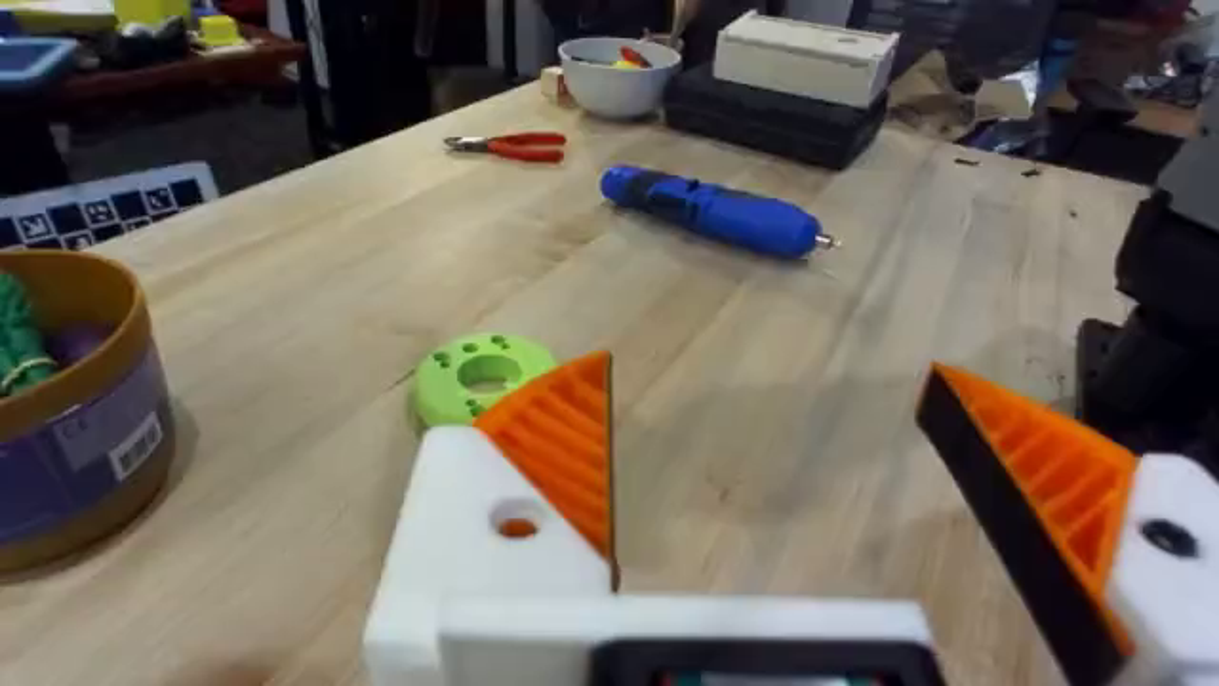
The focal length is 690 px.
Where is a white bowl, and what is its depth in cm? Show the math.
Location: (616, 92)
Endpoints: (564, 78), (669, 78)
Size in the image = 669 − 564 = 105 px
Real size ≈ 12.7 cm
Distance = focal length × real size ÷ size in the image = 690 × 12.7 ÷ 105 = 83.5 cm
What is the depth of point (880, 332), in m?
0.522
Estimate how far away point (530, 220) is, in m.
0.639
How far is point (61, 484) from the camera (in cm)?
29.7
